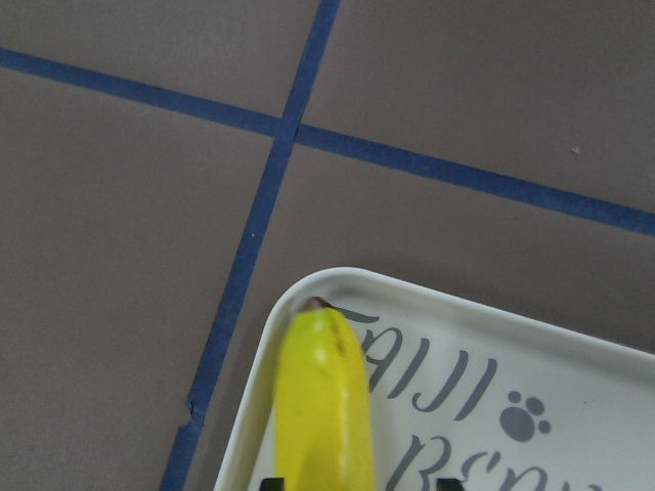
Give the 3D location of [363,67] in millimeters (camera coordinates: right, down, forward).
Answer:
(17, -85, 224)

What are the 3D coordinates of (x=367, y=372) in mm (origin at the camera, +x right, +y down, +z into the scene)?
(17, 53, 201)

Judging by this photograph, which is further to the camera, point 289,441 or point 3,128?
point 3,128

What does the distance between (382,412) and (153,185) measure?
14.7 centimetres

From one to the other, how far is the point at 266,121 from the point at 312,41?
0.045 metres

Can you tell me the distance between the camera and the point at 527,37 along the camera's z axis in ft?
0.715

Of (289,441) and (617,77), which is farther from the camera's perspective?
(617,77)

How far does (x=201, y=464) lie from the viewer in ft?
0.667

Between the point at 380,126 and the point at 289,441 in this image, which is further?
the point at 380,126

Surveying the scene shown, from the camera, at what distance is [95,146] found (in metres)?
0.232

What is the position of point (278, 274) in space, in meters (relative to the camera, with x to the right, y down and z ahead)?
(-0.022, 0.012, 0.213)

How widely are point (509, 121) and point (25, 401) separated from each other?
25.3 centimetres

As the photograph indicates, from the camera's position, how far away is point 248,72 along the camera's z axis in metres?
0.230

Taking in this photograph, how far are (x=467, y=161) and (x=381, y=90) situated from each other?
0.052 m

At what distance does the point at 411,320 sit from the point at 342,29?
14.1cm

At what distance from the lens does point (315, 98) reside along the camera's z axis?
0.224 metres

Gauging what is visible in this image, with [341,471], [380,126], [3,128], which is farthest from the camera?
[3,128]

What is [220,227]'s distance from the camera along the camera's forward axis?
0.219 meters

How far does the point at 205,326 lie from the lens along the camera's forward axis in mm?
213

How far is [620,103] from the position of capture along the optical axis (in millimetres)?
209

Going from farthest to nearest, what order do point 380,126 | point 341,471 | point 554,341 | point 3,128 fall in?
point 3,128, point 380,126, point 554,341, point 341,471

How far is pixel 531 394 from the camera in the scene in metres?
0.193
